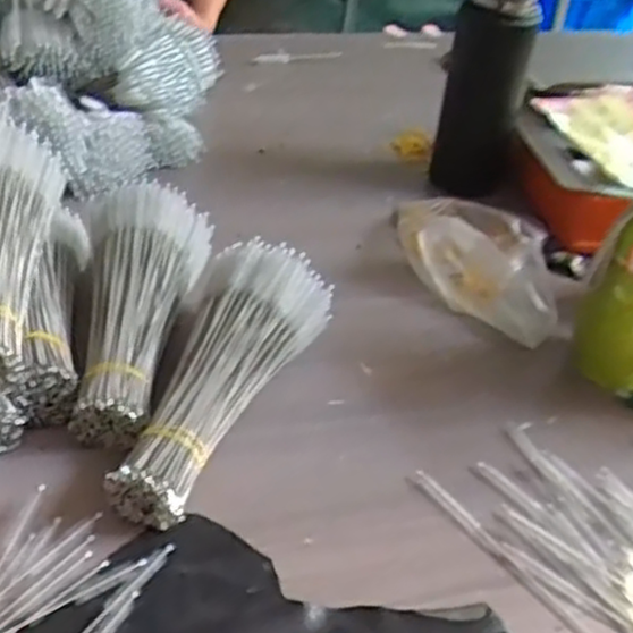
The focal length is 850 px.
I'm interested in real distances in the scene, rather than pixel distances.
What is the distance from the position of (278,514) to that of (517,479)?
17.2 cm

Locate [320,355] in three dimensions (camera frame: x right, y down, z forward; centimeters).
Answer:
(0.3, 3.1, 66.5)

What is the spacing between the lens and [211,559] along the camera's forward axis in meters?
0.523

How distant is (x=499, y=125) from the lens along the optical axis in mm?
884

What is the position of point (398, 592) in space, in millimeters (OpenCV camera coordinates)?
(51, 171, 531)

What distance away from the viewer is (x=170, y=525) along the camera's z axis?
0.530 meters

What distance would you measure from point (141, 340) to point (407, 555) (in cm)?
23.9

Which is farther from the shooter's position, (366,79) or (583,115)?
(366,79)

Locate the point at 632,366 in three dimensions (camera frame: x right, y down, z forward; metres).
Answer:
(0.249, 0.040, 0.677)

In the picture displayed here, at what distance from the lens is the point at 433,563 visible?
550 millimetres

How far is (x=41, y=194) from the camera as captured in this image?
664 mm

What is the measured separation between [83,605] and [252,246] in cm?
29.5

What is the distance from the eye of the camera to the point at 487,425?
643 millimetres

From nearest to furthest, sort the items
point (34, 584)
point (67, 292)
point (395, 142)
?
point (34, 584) < point (67, 292) < point (395, 142)

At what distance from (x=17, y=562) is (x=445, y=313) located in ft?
1.345

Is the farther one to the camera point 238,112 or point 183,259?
point 238,112

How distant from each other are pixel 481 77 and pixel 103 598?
2.033 ft

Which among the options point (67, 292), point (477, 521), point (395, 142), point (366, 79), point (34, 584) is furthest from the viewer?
point (366, 79)

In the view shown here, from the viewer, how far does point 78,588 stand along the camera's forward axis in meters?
0.495

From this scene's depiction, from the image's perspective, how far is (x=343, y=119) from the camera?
1046 millimetres

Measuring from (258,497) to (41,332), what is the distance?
0.644 ft

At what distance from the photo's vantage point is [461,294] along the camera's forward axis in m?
0.761
